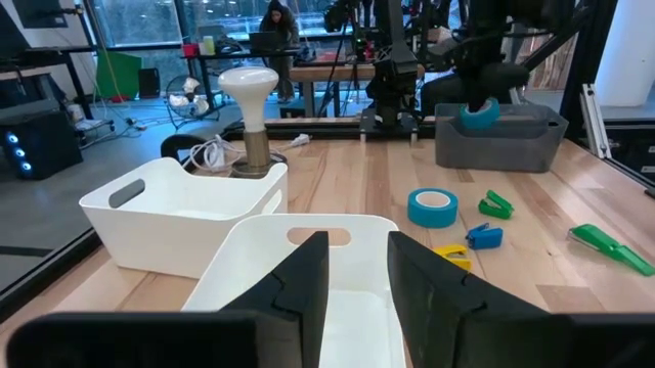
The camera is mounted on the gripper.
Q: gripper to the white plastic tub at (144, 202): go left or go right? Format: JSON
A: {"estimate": "left"}
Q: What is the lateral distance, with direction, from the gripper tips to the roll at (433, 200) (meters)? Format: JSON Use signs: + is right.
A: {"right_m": 0.120}
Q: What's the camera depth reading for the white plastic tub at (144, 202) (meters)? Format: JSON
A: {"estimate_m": 0.420}
